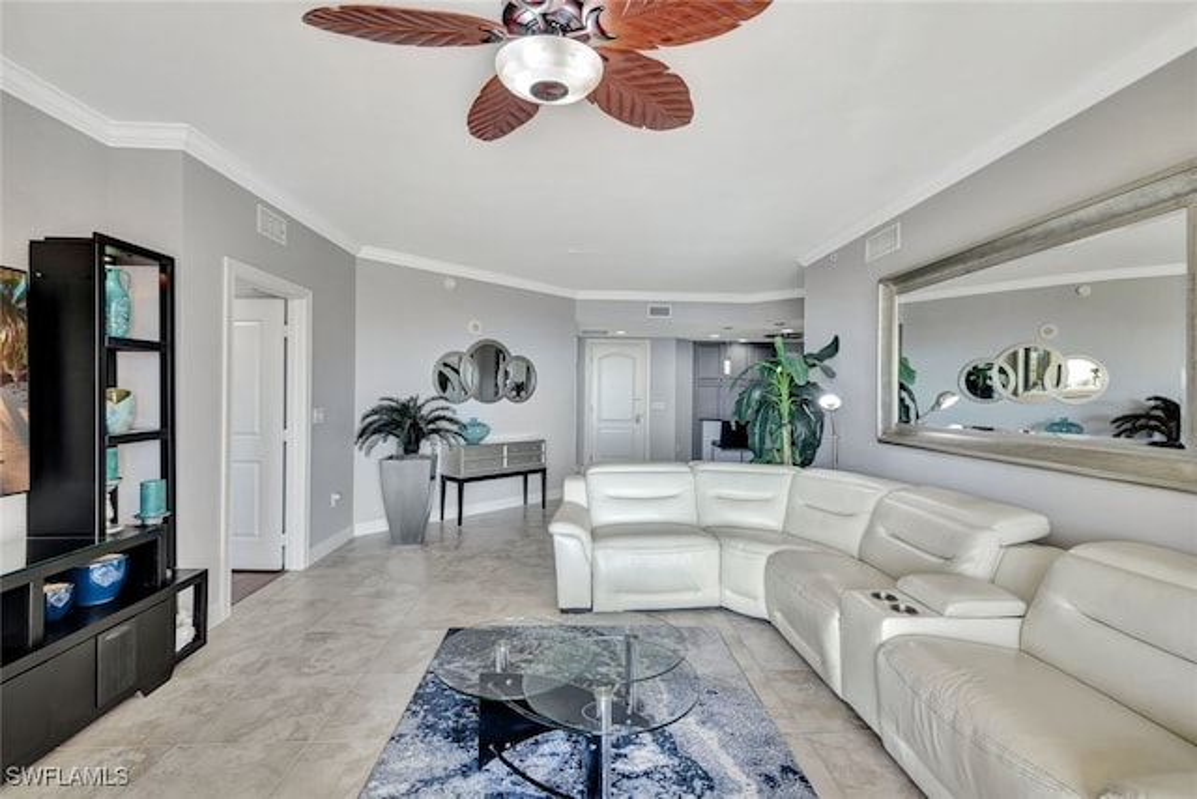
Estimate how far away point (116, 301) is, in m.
2.44
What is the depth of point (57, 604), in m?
2.10
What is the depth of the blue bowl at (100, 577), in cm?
225.4
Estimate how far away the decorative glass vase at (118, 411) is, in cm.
247.8
